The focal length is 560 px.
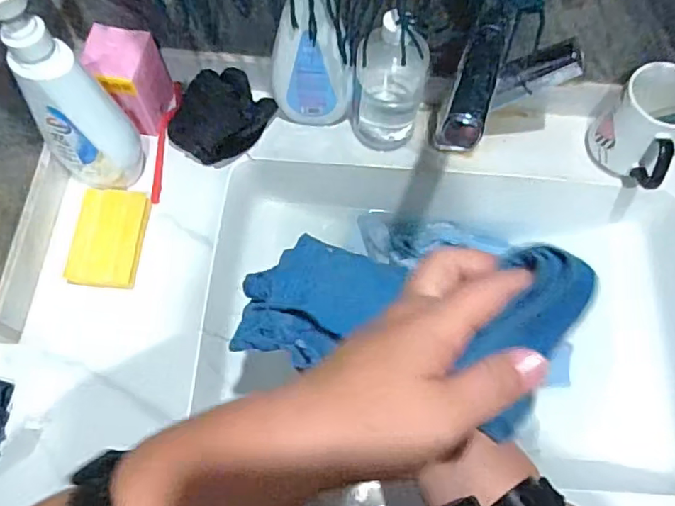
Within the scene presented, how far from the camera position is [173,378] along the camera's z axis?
1.877ft

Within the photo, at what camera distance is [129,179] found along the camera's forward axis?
646 mm

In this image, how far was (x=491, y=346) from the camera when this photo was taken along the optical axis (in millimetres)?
244

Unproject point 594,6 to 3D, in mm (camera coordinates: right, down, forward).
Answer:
(255, -245, 567)

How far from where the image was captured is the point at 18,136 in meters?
0.580

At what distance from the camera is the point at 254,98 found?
686mm

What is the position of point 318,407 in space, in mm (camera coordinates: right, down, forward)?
(-8, 62, 224)

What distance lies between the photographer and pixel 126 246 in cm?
60.2

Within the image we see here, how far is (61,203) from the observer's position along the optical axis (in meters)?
0.632

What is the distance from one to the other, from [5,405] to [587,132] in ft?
2.306

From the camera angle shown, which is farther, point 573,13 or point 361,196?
point 361,196

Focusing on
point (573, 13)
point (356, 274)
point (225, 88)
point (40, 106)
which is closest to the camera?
point (356, 274)

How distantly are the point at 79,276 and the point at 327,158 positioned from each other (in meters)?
0.309

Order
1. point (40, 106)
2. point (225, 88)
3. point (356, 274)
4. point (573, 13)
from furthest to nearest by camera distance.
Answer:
point (225, 88) → point (573, 13) → point (40, 106) → point (356, 274)

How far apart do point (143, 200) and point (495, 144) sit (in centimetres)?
41.6

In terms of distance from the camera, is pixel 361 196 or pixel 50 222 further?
pixel 361 196

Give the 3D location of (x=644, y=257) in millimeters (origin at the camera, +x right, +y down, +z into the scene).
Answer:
(367, 6, 674)

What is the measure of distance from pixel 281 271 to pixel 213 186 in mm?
274

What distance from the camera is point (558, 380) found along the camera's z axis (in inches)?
25.49

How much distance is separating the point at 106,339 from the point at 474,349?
0.458m

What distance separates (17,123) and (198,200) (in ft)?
0.637

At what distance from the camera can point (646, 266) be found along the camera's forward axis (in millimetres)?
671

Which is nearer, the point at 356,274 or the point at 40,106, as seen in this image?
the point at 356,274
